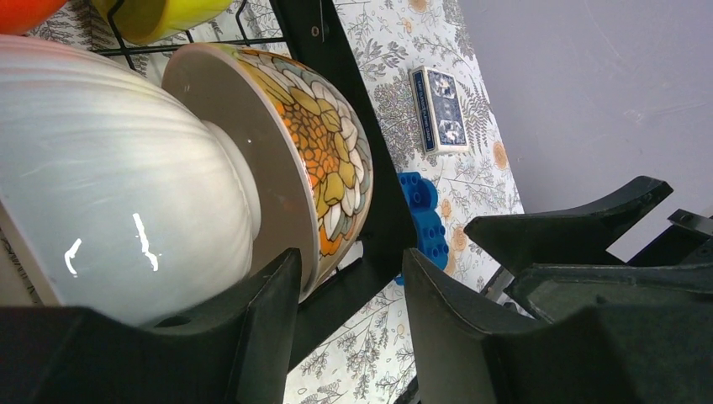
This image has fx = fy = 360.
Q1. Order the point at (151,208) and the point at (319,51) by distance to the camera: which is closest?
[a] the point at (319,51) [b] the point at (151,208)
A1. b

Q2. From where this photo was taken, how far away is the point at (295,122)?
[a] 19.4 centimetres [b] 11.6 centimetres
A2. b

Q3. the depth at the point at (375,240)?
[a] 14.2 centimetres [b] 24.5 centimetres
A3. b

Q4. the depth at the point at (249,35)?
[a] 10.4 centimetres [b] 16.2 centimetres [c] 39.1 centimetres [d] 25.2 centimetres
A4. d

Q5. From this vantage point, how far off is the point at (100,158)?
[a] 3.8 centimetres [b] 7.6 centimetres
A5. b

